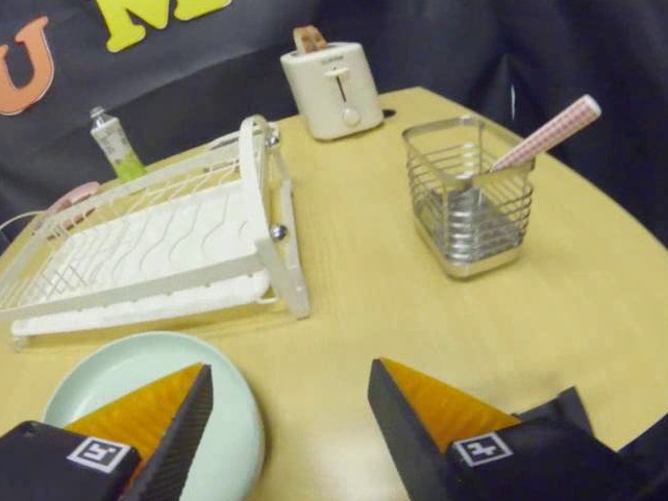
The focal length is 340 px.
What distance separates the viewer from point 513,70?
70.2 cm

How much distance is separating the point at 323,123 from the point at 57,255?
1.603 ft

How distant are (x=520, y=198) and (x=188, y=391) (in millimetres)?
225

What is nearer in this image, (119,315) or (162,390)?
(162,390)

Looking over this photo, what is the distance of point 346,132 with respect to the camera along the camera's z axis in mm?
494

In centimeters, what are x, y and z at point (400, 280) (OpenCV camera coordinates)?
(5.4, 2.8, 26.6)

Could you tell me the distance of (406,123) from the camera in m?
0.519

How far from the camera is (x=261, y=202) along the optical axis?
0.678 feet

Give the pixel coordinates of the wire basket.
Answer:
(470, 208)

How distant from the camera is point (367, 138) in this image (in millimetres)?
505

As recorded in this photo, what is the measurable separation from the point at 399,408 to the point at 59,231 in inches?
22.57

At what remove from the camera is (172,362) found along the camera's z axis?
0.226 meters

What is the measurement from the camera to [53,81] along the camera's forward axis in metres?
0.539

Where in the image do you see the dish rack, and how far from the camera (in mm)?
(155, 245), 369 mm

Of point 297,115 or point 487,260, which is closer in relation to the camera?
point 487,260

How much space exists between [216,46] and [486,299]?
2.648 feet

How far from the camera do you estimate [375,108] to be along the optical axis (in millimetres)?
477

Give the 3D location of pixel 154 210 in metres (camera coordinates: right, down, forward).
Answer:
(-0.255, -0.064, 0.429)

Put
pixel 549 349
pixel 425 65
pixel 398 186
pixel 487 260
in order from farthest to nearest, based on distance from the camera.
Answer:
pixel 425 65 > pixel 398 186 > pixel 487 260 > pixel 549 349
